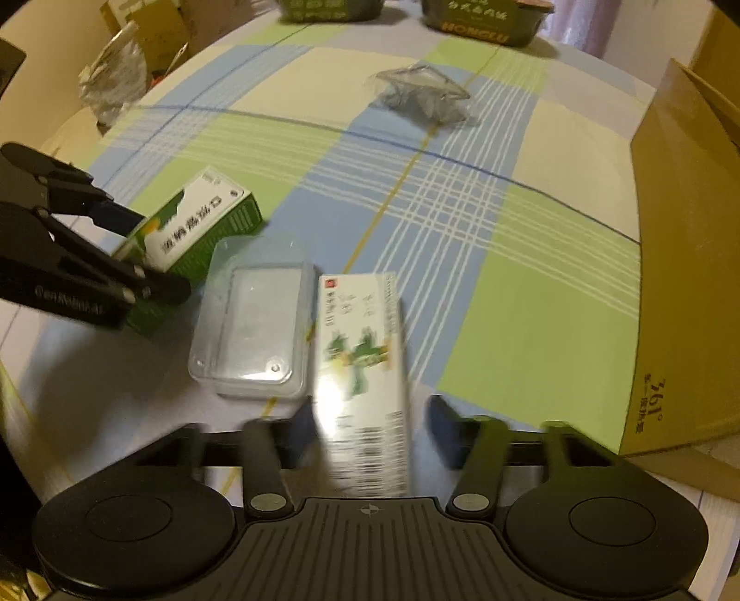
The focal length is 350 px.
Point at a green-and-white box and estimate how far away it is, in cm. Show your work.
Position in the image: (360, 383)
Edges: (314, 386), (405, 384)
Size in the image = √((405 - 314)² + (386 - 384)²) = 91 px
True size ≈ 3.6 cm
Distance from the camera = focal length × true size / size in the image = 350 × 3.6 / 91 = 13.8 cm
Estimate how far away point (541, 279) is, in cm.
20.2
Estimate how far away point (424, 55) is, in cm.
32.9
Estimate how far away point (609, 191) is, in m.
0.236
